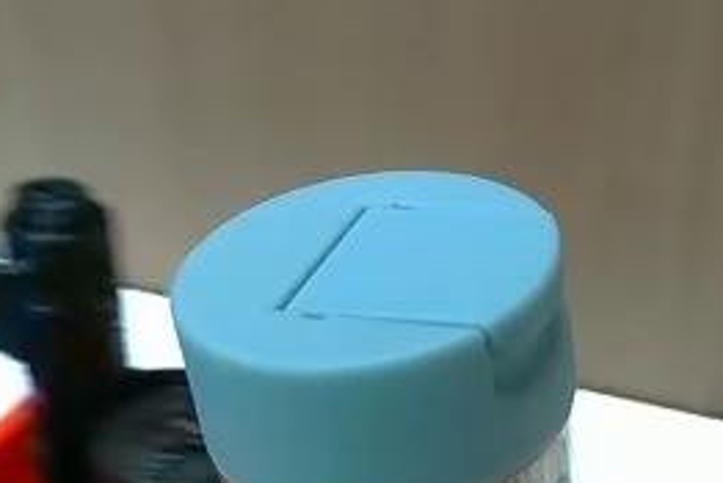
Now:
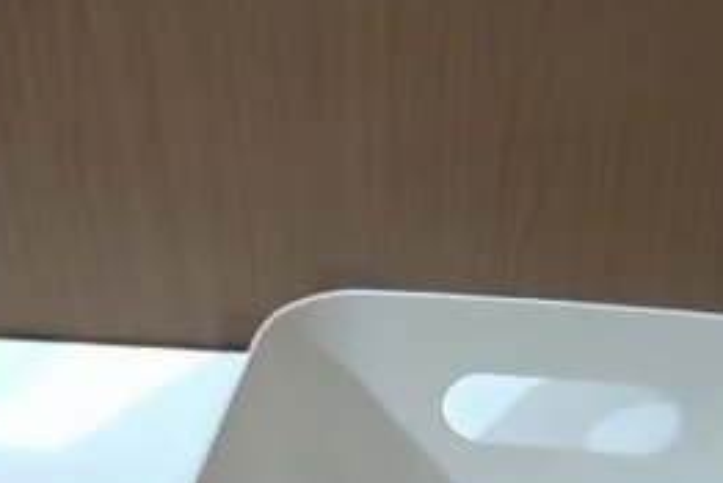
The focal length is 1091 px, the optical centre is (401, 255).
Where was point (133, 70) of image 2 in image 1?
[691, 141]
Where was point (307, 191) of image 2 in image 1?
out of view
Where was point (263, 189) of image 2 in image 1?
out of view
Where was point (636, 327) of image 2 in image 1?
out of view
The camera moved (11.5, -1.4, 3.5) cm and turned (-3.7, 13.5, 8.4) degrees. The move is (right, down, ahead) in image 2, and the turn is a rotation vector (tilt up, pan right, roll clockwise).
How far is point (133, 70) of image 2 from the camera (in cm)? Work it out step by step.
In image 1: (691, 141)
Lens distortion: small
With the camera's turn undone = (691, 141) rotated by (3.7, -13.5, -8.4) degrees = (405, 52)
Disparity in x = 405 - 133 = 272 px
Pixels from centre = 405 - 401 = 4 px
Depth = (focal length * move right - pixels from centre * move ahead) / disparity = (1091 * 11.5 - 4 * 3.5) / 272 = (12546.5 - 14) / 272 = 12532.5 / 272 = 46.1 cm
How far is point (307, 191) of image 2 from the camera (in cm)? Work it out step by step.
In image 1: out of view, so can't triangulate
Estimated depth ≈ 47.7 cm
